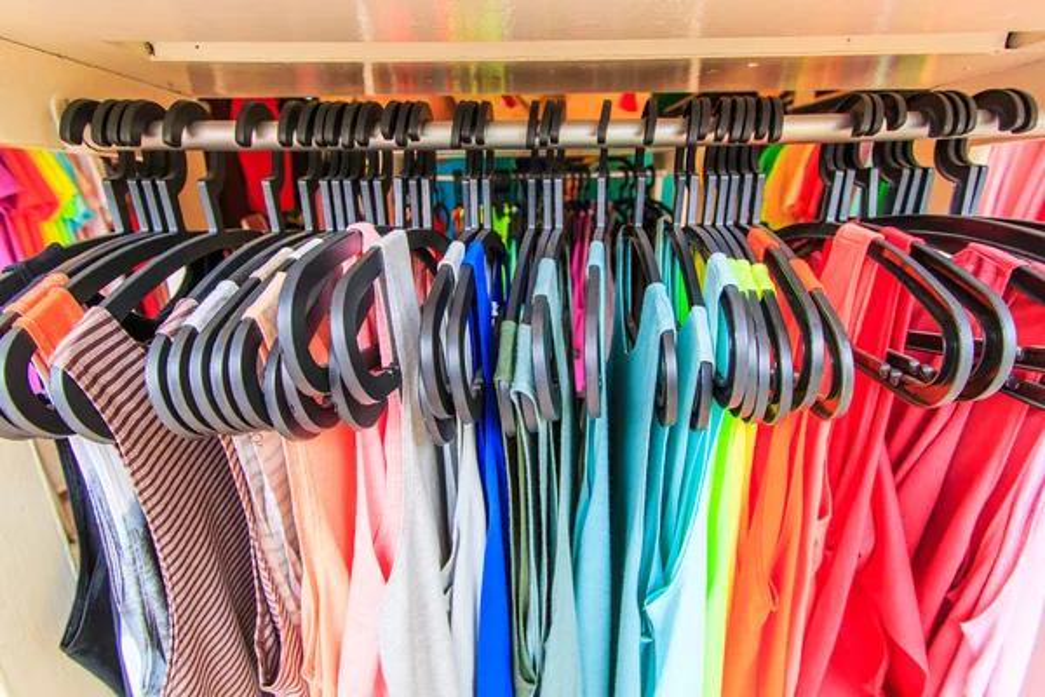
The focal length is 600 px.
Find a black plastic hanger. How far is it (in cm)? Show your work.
Position in the image: (521, 277)
Edges: (511, 434), (535, 100)
Size in pixels = sqrt((535 - 511)**2 + (434 - 100)**2) = 335 px
Actual size ~ 23.0 cm
Depth = focal length * actual size / size in pixels = 600 * 23.0 / 335 = 41.2 cm
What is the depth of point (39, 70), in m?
0.459
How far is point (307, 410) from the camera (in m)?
0.347
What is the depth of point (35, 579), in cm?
45.8
